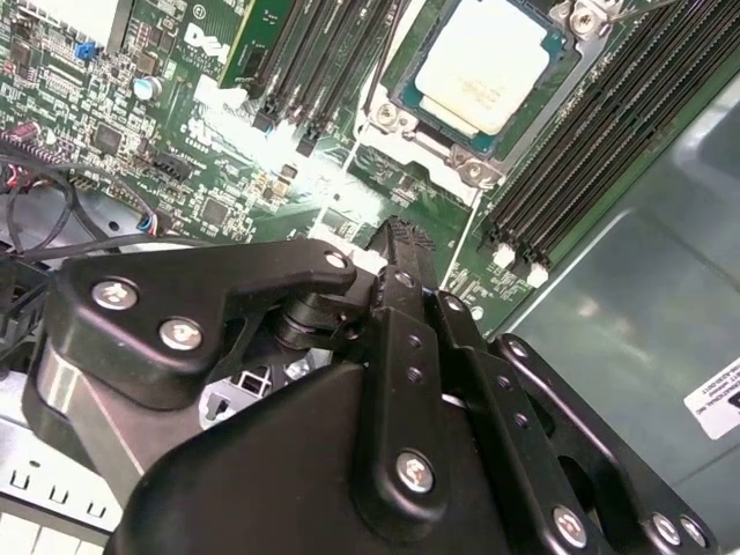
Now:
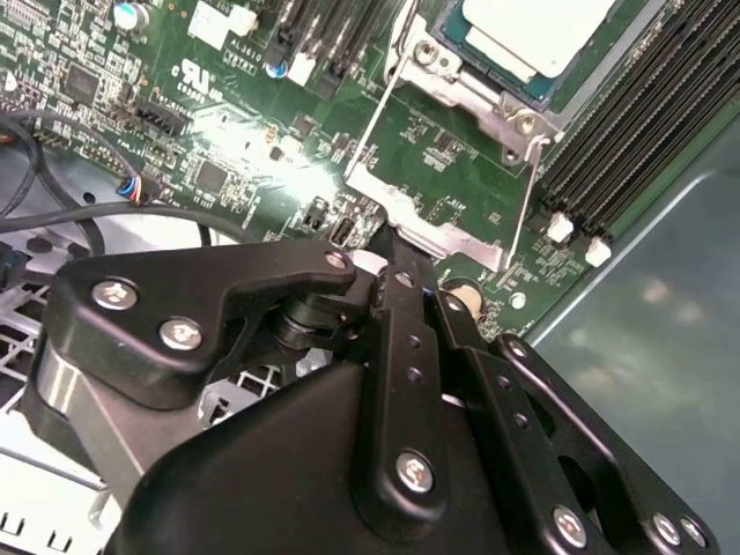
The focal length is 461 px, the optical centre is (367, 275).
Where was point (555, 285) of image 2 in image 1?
[508, 300]
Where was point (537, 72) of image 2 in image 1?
[479, 130]
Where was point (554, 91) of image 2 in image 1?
[497, 144]
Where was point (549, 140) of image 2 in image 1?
[494, 183]
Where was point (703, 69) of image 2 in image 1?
[620, 126]
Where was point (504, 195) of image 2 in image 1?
[460, 227]
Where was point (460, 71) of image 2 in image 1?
[416, 129]
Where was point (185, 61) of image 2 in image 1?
[191, 121]
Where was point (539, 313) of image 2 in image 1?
[495, 324]
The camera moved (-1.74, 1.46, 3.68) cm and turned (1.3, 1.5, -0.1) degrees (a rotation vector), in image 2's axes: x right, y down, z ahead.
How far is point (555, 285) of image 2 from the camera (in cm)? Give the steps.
Same point in image 1: (508, 300)
Lens distortion: small
Corrected for the turn = (508, 300) rotated by (-1.3, -1.5, 0.1) degrees = (495, 311)
Shift in x = 495 − 555 = -60 px
Pixels from centre = 495 − 367 = 128 px
Depth = (focal length × move right − pixels from centre × move ahead) / shift = (461 × (-1.74) − 128 × 3.68) / (-60) = (-802.14 − 471.04) / (-60) = -1273.18 / (-60) = 21.2 cm
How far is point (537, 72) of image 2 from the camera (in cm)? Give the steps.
Same point in image 1: (479, 130)
Lens distortion: small
Corrected for the turn = (479, 130) rotated by (-1.3, -1.5, 0.1) degrees = (466, 142)
Shift in x = 466 − 537 = -71 px
Pixels from centre = 466 − 367 = 99 px
Depth = (focal length × move right − pixels from centre × move ahead) / shift = (461 × (-1.74) − 99 × 3.68) / (-71) = (-802.14 − 364.32) / (-71) = -1166.46 / (-71) = 16.4 cm
